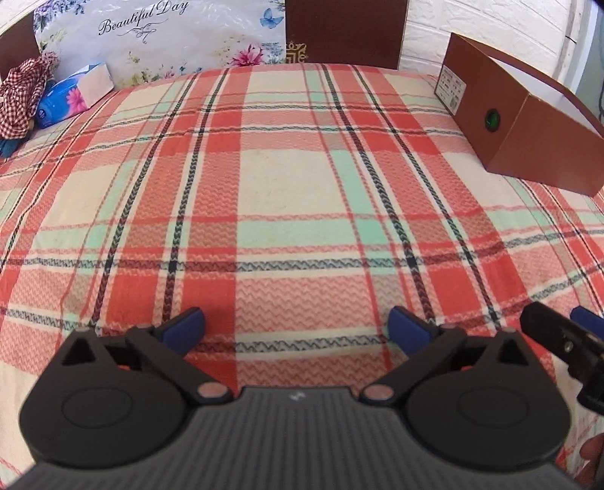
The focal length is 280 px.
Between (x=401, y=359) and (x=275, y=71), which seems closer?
(x=401, y=359)

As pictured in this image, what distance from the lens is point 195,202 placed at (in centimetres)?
20.2

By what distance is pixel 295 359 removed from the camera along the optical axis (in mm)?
135

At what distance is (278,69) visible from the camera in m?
0.375

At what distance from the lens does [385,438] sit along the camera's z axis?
4.4 cm

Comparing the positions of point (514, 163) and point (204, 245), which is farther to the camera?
point (514, 163)

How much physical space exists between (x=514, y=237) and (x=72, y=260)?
0.362 metres

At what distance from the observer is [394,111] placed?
30.8 cm

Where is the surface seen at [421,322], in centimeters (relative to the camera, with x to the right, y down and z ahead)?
(5.4, 3.4, 10.7)

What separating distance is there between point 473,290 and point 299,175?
0.160m

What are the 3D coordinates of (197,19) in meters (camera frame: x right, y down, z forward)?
(-0.158, -0.365, 0.330)

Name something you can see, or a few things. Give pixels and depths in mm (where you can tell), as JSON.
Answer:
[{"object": "red checked rag", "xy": [22, 94]}, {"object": "blue tissue pack", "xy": [71, 98]}, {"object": "plaid cloth", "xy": [283, 188], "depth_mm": 214}, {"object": "floral plastic bag", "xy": [158, 34], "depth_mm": 334}, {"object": "brown cardboard box", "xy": [520, 124], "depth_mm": 190}]

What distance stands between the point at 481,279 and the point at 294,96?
0.950 feet

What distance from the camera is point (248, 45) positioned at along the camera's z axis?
0.383 metres

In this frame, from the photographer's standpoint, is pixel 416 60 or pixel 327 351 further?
pixel 416 60

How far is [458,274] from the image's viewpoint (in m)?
0.170

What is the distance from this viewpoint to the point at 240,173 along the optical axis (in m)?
0.223

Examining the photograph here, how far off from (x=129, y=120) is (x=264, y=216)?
256 mm
